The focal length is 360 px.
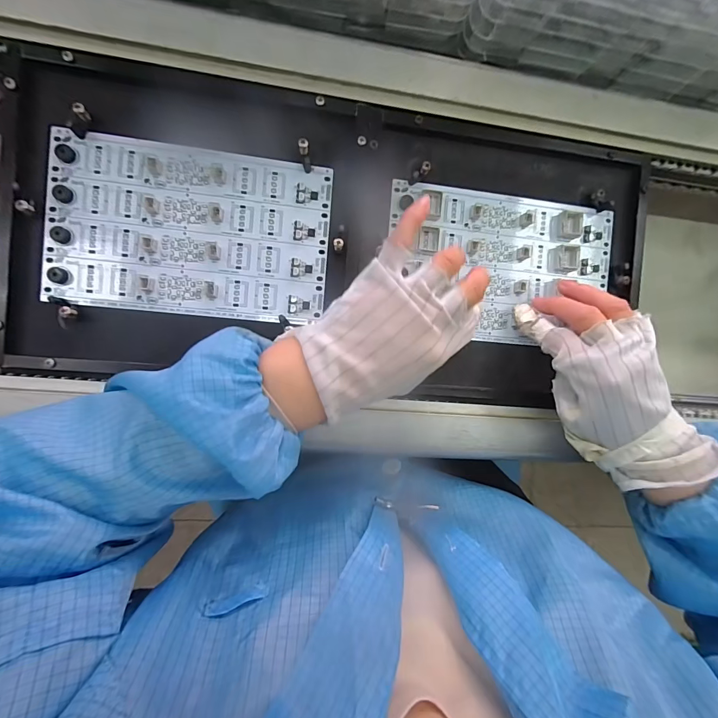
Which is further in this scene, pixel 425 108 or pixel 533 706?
pixel 425 108

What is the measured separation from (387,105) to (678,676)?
1.401 ft

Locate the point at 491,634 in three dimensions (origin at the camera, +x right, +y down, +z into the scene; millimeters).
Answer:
(72, 150, 194)

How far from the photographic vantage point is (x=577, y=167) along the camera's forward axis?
1.085 feet

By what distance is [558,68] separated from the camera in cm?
30.8

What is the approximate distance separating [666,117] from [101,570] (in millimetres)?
552

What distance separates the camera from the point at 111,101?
0.914 ft

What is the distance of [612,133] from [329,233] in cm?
27.3

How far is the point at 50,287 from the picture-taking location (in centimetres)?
27.5

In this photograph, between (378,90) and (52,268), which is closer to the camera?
(52,268)

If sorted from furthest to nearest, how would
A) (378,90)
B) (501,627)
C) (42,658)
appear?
1. (378,90)
2. (501,627)
3. (42,658)

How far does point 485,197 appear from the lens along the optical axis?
322mm

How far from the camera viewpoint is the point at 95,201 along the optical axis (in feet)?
0.920

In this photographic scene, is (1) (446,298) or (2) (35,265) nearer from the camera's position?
(1) (446,298)

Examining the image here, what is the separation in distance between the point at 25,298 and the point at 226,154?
0.184 meters

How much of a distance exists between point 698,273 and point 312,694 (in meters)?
0.614

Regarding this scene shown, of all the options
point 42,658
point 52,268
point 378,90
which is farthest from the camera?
point 378,90

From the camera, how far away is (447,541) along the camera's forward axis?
9.87 inches

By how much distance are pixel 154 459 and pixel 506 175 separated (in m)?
0.353

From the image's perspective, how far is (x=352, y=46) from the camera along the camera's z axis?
0.972 ft

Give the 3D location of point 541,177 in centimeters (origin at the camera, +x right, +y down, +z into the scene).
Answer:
(16.4, -16.3, 33.0)

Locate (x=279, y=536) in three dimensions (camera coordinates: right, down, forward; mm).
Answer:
(-56, 126, 254)

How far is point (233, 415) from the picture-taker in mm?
190
